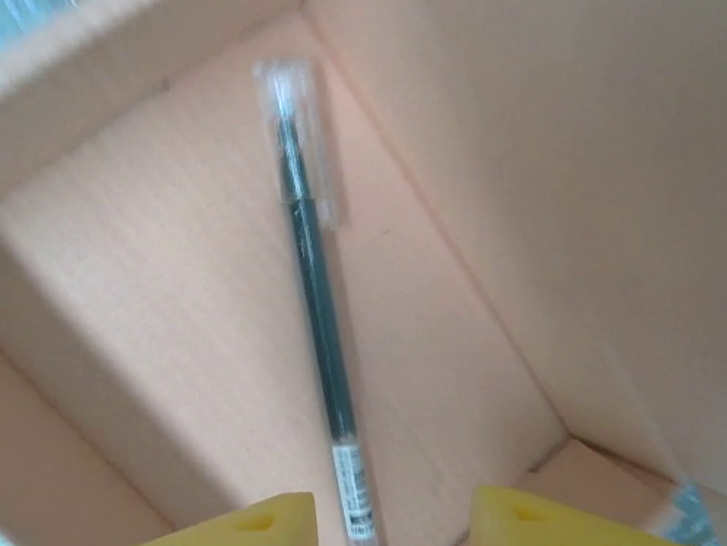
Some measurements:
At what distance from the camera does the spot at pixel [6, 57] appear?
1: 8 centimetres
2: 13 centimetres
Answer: 1
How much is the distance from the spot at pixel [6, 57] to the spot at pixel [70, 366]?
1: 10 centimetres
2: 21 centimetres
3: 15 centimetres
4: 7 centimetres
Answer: 4
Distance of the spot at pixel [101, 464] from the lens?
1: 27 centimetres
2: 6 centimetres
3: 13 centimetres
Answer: 3
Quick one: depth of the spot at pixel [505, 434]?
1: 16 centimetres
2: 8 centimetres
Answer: 1
